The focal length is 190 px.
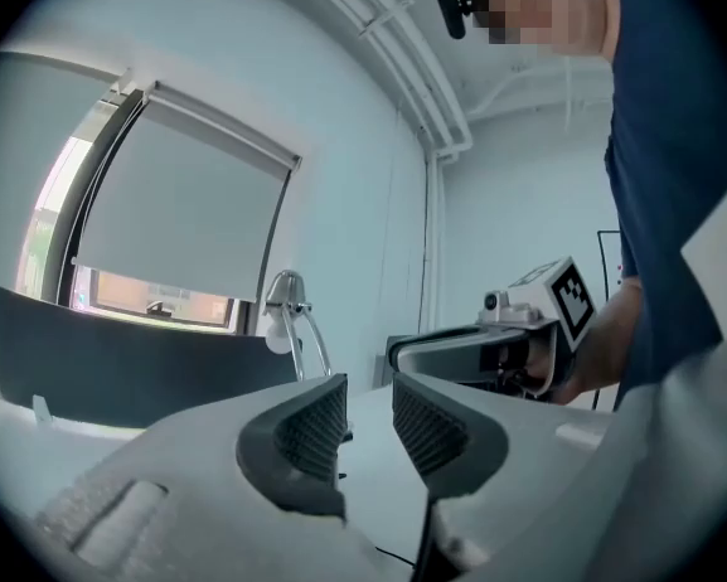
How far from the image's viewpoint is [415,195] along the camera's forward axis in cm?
138.7

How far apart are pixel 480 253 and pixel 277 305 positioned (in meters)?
1.669

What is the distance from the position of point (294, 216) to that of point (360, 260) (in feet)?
1.203

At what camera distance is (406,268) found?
1.239 m

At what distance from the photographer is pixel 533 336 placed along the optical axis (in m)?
0.110

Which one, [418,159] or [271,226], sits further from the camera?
[418,159]

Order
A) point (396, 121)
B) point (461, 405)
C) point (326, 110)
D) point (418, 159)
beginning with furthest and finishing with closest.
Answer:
point (418, 159) > point (396, 121) > point (326, 110) > point (461, 405)

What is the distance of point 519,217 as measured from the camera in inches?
49.98

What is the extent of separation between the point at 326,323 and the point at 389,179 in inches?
38.96

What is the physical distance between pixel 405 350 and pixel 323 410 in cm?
6.4

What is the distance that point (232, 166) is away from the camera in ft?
1.995

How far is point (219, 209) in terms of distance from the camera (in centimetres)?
60.1

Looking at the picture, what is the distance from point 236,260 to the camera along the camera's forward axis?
0.666 m

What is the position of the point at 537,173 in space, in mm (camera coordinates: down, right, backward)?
(-1102, 1622, -1185)

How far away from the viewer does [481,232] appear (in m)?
1.451

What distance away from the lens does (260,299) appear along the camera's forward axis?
74.2 centimetres

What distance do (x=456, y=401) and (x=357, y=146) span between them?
1.183 m

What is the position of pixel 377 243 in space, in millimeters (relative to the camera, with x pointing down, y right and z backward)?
(-257, 74, -1008)

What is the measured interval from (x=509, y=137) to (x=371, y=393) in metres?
2.682

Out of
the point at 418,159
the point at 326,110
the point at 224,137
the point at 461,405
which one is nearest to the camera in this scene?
the point at 461,405

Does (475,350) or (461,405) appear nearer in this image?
(461,405)

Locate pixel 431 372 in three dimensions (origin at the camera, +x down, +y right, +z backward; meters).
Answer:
(0.054, 0.044, -0.115)

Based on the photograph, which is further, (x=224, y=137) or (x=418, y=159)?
(x=418, y=159)
